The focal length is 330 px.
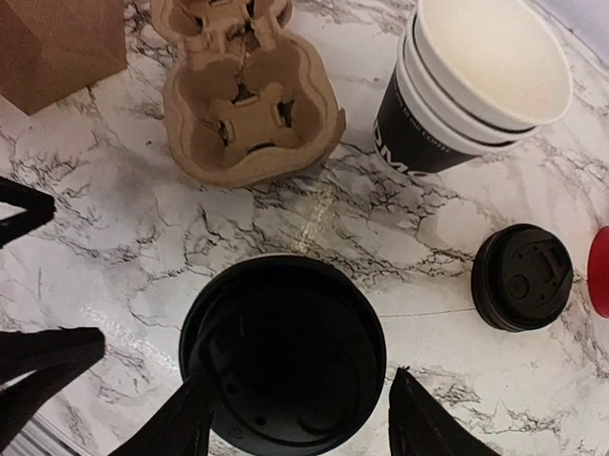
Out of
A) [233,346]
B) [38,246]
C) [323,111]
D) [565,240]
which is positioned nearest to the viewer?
[233,346]

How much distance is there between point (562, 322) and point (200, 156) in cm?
35.6

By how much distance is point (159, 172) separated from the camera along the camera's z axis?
242 millimetres

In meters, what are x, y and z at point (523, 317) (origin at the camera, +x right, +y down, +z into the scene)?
(0.168, 0.069, 0.211)

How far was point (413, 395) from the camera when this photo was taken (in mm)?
77

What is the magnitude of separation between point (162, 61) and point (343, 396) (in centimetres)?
29.1

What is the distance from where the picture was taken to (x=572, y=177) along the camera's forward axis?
273 millimetres

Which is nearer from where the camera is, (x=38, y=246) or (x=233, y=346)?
(x=233, y=346)

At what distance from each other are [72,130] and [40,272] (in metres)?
0.131

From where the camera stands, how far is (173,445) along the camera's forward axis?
64 mm

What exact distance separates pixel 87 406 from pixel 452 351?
0.313m

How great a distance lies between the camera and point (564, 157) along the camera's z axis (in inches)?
10.81

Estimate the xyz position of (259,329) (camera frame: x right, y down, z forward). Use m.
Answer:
(-0.015, 0.035, 0.109)

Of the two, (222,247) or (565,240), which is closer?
(222,247)

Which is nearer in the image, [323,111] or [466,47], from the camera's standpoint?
[466,47]

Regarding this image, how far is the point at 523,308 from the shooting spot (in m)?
0.209

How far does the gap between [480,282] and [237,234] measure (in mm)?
192

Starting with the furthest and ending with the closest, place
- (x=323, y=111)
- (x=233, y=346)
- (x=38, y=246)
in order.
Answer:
1. (x=38, y=246)
2. (x=323, y=111)
3. (x=233, y=346)

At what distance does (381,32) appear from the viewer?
0.894ft

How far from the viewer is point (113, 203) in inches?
9.30

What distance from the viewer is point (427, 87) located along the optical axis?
13.6 centimetres

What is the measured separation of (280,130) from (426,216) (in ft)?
0.431

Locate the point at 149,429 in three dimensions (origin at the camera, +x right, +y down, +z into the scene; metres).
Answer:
(-0.036, 0.047, 0.061)
